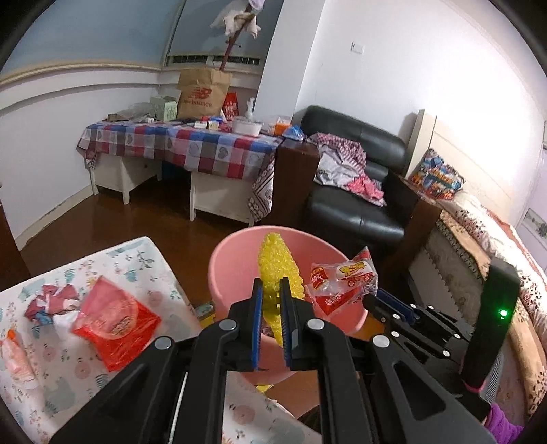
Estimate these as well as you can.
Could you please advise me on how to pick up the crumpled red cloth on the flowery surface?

Pinch a raised fold of the cloth gently and lift it straight up, so that the covering beneath isn't dragged along.

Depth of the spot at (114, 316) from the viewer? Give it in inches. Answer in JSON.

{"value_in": 6.3}

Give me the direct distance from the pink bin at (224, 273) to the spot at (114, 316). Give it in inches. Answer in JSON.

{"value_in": 6.5}

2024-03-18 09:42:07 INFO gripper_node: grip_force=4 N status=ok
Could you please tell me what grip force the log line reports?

4 N

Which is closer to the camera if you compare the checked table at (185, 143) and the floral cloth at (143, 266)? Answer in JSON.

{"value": "floral cloth"}

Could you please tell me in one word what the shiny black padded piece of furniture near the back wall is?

Sofa

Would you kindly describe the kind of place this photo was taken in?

It is an indoor room with pale walls, a tall bright window and a dark wooden floor.

